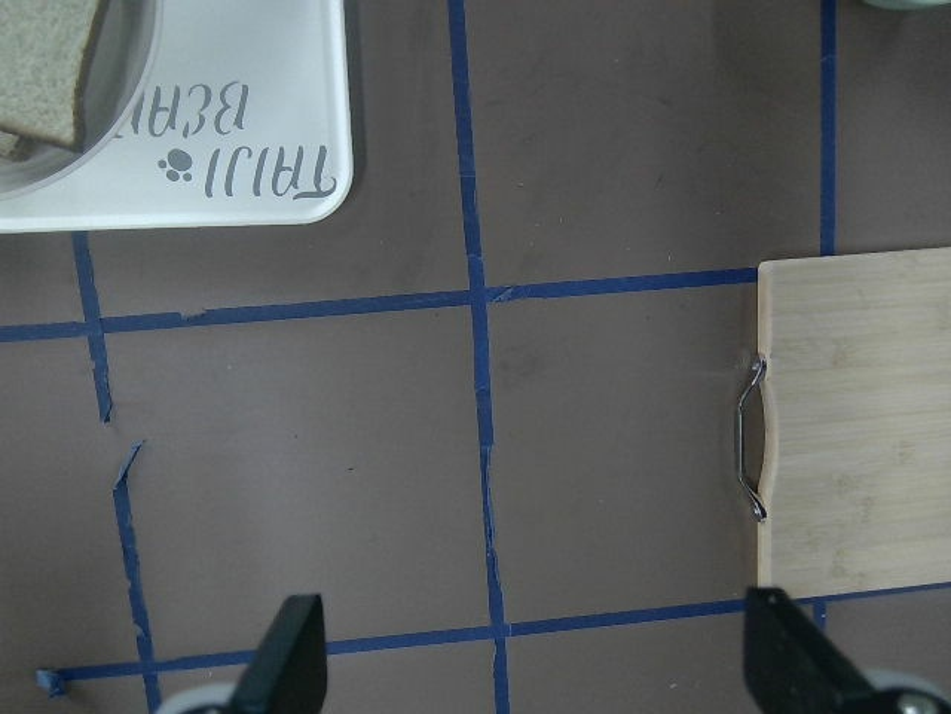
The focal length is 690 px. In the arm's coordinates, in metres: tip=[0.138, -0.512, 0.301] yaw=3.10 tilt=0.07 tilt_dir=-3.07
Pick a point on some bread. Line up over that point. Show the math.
Bread: at (48, 36)
Going straight down, the gripper lands at: (465, 398)
Error right in the image ≈ -0.219 m
Error up in the image ≈ 0.213 m
Image right, in the arm's axes = (cos(yaw), sin(yaw)) = (cos(3.10), sin(3.10)) = (-0.999, 0.042)
Image up, in the arm's axes = (-sin(yaw), cos(yaw)) = (-0.042, -0.999)
Move = error right × image right + error up × image up = -0.219 × (-0.999, 0.042) + 0.213 × (-0.042, -0.999) = (0.210, -0.222) m
Target = tip + move = (0.138, -0.512) + (0.210, -0.222) = (0.348, -0.734) m
Length of the move = √(0.210² + (-0.222)²) = 0.306 m
Lined up before moving (within 0.02 m)? 0.306 ≥ 0.02, so no
